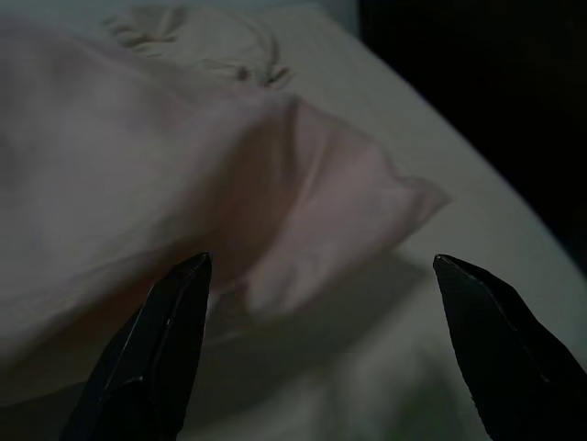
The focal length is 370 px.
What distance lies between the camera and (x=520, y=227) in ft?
1.050

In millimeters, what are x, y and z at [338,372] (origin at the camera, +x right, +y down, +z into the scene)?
(30, 104, 247)

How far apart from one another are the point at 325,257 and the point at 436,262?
1.94 inches

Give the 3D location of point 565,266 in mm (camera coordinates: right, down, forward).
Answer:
(213, 41, 292)

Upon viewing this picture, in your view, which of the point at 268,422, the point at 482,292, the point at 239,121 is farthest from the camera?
the point at 268,422

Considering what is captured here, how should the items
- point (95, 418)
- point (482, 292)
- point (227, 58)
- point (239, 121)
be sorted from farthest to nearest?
point (227, 58) → point (239, 121) → point (482, 292) → point (95, 418)

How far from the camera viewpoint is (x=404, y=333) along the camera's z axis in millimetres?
259

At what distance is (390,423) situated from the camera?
0.759 ft

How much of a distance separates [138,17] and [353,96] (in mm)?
542

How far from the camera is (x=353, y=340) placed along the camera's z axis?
10.22 inches

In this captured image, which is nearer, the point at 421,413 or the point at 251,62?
the point at 421,413

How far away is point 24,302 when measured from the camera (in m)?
0.093

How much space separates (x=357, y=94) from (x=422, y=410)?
0.403 m

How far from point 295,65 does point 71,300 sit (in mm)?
588

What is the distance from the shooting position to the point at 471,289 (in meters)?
0.093

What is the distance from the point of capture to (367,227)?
0.157 m

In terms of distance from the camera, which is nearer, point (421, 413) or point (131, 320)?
point (131, 320)

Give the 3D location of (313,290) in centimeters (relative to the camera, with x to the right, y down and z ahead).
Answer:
(0.8, 3.1, 15.1)

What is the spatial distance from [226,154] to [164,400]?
0.246 ft

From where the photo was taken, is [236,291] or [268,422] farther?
[268,422]

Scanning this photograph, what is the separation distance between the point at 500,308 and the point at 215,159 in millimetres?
89

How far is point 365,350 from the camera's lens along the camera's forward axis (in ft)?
0.835

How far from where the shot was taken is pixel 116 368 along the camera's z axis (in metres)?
0.069
